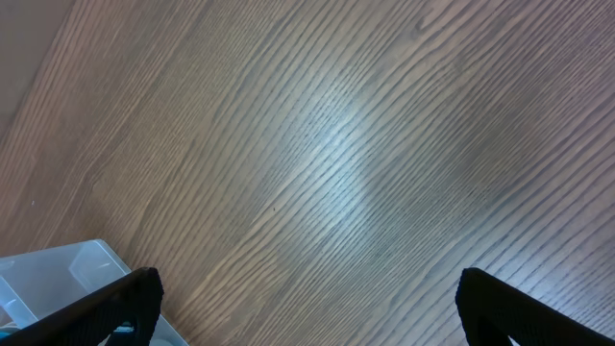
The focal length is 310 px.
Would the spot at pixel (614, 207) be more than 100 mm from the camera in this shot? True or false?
True.
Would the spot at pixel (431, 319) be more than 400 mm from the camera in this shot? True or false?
False.
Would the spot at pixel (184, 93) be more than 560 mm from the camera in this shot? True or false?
False.
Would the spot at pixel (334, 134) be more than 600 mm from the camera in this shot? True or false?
False.
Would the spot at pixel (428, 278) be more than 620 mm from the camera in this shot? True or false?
False.
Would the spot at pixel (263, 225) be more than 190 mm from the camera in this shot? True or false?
True.
